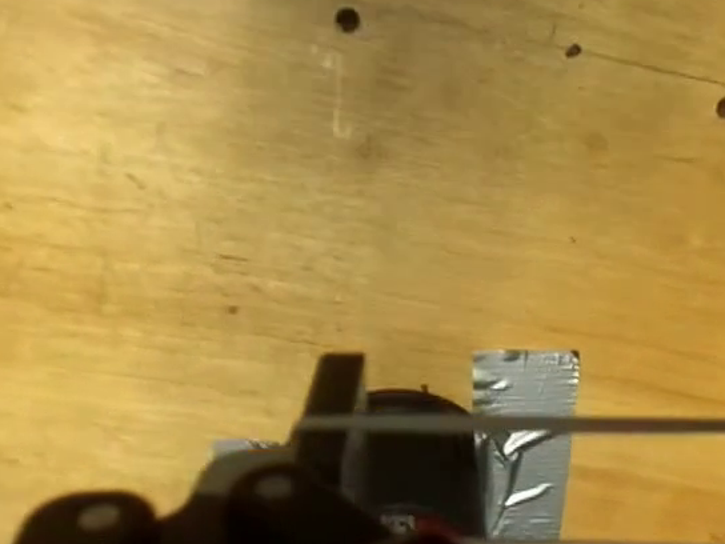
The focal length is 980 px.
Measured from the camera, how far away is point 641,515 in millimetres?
470

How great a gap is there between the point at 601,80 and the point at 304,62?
0.119 metres

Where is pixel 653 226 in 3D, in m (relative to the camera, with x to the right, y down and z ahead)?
(0.126, -0.020, 0.412)

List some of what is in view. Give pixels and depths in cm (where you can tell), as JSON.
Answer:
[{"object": "cup", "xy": [420, 460], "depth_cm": 42.3}, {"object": "rubber band", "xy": [667, 424]}]

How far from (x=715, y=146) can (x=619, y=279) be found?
70mm

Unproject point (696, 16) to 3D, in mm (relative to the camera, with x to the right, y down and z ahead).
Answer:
(132, -101, 376)

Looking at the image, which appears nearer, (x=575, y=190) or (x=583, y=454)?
(x=575, y=190)

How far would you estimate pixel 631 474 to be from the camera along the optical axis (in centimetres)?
46.1

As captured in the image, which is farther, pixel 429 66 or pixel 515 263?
pixel 515 263

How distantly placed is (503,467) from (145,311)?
0.581 ft

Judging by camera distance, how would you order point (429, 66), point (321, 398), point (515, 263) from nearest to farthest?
point (321, 398) < point (429, 66) < point (515, 263)

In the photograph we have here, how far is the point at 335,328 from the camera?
0.432 meters

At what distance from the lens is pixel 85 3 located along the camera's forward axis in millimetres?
379

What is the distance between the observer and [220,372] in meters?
0.440

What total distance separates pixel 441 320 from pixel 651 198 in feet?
0.344

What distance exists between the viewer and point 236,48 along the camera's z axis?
384mm

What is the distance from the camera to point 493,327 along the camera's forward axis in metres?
0.431

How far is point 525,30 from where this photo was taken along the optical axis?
0.379 m
